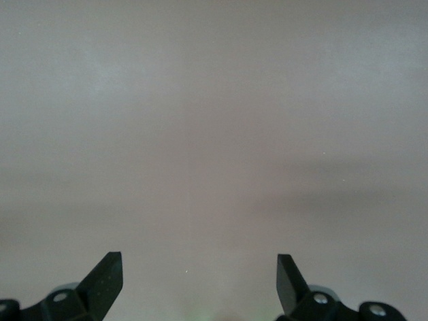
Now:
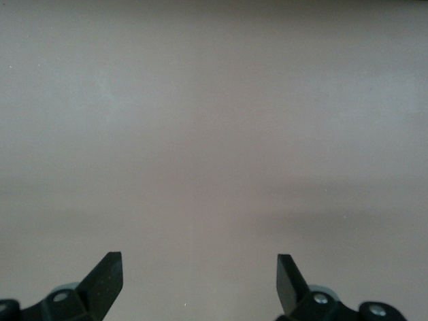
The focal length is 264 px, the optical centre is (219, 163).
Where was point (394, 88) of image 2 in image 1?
[396, 42]
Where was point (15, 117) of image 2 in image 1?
[2, 90]
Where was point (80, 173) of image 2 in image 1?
[73, 145]
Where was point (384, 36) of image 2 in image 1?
out of view
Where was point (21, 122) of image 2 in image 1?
[8, 95]
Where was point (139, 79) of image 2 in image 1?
[126, 44]
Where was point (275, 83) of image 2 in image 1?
[269, 42]
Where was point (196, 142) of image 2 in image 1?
[188, 108]
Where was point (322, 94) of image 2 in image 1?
[318, 51]
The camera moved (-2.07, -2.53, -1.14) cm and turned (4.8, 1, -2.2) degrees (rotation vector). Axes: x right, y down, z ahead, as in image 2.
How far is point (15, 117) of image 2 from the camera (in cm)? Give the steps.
Same point in image 1: (2, 90)
Lens distortion: small
Without the rotation = (2, 90) rotated by (-4.8, -1, 2.2) degrees = (1, 104)
Shift in x = 1 - 15 = -14 px
Pixels from centre = 1 - 219 = -218 px
Depth = (focal length * move right - pixels from centre * move ahead) / shift = (264 * (-2.07) - (-218) * (-1.14)) / (-14) = (-546.48 - 248.52) / (-14) = -795 / (-14) = 56.8 cm
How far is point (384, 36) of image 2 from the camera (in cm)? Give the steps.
Same point in image 1: out of view, so can't triangulate
Depth by eye: about 55.2 cm
